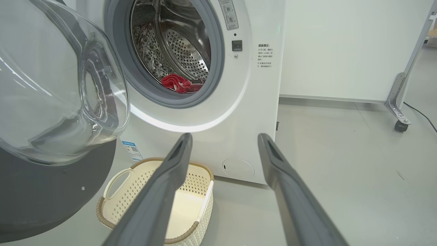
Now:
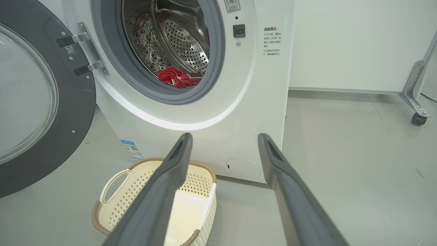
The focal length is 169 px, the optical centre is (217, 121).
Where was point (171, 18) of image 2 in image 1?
[173, 28]
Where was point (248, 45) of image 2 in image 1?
[245, 58]
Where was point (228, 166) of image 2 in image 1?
[224, 166]
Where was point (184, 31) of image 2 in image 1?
[185, 41]
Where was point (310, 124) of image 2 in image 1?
[301, 129]
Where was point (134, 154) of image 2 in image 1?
[133, 155]
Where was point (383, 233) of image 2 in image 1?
[366, 229]
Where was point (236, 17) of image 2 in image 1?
[234, 34]
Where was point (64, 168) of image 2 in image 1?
hidden
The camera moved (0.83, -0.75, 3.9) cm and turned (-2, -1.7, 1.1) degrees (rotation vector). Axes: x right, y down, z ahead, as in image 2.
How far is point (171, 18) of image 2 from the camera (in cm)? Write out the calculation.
Same point in image 1: (173, 28)
Lens distortion: small
With the camera's turn undone = (173, 28) rotated by (2, 1.7, -1.1) degrees = (176, 22)
Disparity in x = 176 − 171 = 5 px, too small to triangulate
Depth by eye ≈ 65.3 cm
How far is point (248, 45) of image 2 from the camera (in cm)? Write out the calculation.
Same point in image 1: (245, 58)
Lens distortion: small
With the camera's turn undone = (245, 58) rotated by (2, 1.7, -1.1) degrees = (249, 50)
Disparity in y = 50 − 45 = 5 px, too small to triangulate
Depth by eye ≈ 30.0 cm
